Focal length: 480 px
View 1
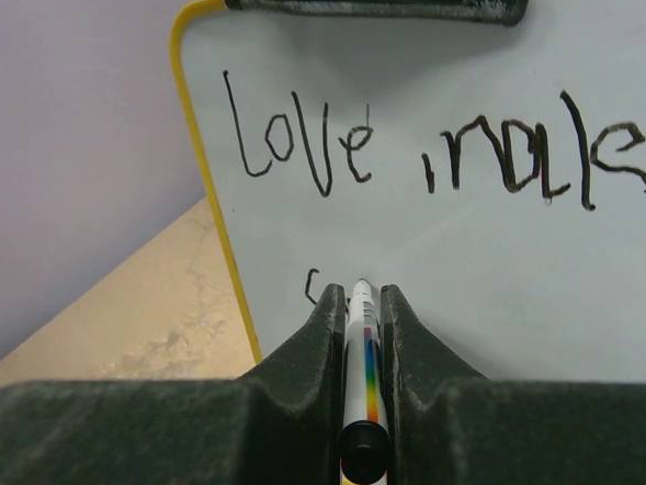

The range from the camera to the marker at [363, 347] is 4.6 inches.
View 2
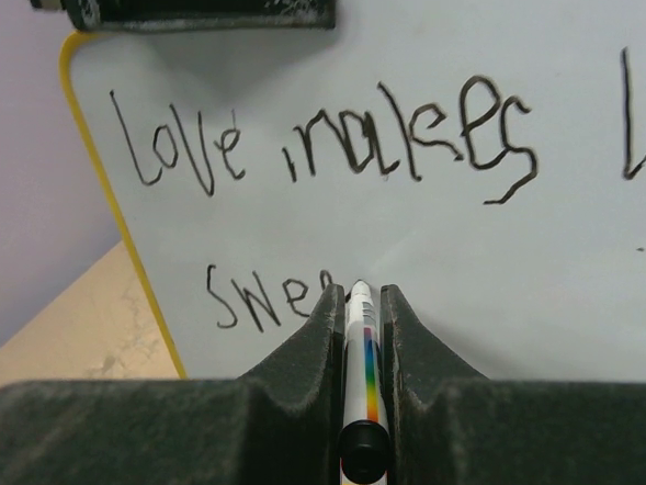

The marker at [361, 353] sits 4.5 inches from the camera.
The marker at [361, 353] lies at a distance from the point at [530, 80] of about 4.3 inches.
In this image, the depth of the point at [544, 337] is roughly 7.4 inches.
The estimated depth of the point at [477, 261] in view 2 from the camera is 7.5 inches.
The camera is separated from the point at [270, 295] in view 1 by 10.3 inches.
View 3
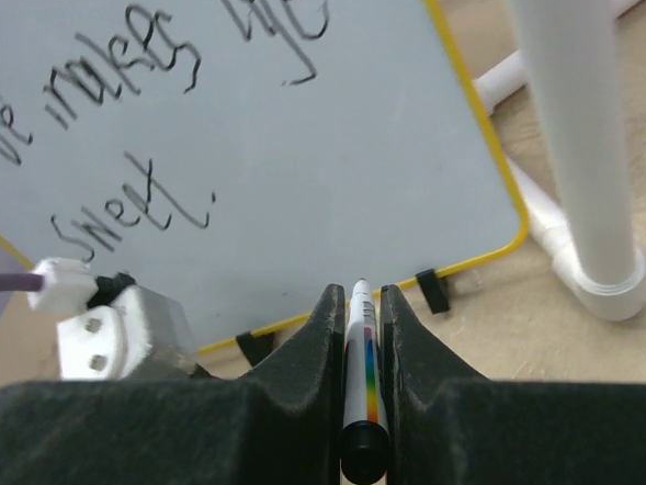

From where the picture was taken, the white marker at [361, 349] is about 4.5 inches away.
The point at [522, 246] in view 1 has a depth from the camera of 6.7 inches.
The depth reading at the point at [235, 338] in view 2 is 10.9 inches.
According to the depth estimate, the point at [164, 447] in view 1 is 1.3 inches from the camera.
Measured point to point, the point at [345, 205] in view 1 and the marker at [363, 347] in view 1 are 4.0 inches apart.
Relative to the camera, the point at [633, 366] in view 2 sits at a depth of 6.9 inches.
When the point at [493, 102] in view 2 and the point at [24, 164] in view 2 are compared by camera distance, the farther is the point at [24, 164] in view 2.
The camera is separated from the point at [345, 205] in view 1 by 8.2 inches.
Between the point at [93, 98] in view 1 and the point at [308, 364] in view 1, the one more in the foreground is the point at [308, 364] in view 1.
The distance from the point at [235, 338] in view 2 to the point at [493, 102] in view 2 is 7.5 inches.
